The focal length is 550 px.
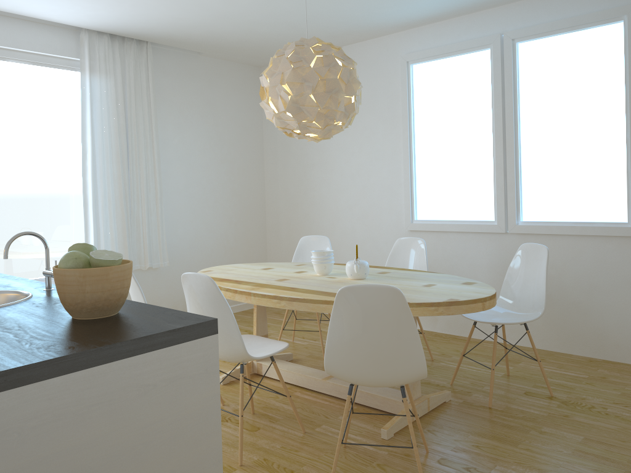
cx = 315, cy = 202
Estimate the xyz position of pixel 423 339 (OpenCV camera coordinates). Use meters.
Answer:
(0.91, 1.16, 4.59)

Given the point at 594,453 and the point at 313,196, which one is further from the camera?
the point at 313,196

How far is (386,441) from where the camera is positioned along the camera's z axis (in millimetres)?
2749

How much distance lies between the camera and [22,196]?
4366 mm

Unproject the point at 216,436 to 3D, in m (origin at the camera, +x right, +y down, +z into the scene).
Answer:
(-0.26, 0.61, 1.41)

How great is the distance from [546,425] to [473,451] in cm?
53

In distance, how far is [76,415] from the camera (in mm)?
1141

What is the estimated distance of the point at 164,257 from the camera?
513 cm

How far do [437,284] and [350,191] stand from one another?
2.40 meters

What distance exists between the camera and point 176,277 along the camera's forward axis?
5.33 meters

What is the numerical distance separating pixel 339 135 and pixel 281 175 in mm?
923

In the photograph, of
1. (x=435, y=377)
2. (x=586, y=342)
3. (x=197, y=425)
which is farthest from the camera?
(x=586, y=342)

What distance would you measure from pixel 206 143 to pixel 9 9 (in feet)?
6.89

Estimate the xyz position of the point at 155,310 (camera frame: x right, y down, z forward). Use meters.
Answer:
(-0.45, 0.31, 1.55)

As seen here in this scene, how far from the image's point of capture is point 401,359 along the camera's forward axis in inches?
87.1

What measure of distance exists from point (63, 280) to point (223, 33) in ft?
12.6

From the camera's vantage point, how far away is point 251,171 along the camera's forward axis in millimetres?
6070

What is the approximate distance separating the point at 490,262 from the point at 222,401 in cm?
242

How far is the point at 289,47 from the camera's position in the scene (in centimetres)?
324

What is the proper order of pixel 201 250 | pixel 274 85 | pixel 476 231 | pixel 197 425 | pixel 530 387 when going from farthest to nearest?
pixel 201 250 → pixel 476 231 → pixel 530 387 → pixel 274 85 → pixel 197 425

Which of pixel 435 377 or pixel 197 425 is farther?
pixel 435 377

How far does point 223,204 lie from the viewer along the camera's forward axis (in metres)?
5.77

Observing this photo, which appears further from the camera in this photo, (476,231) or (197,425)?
(476,231)
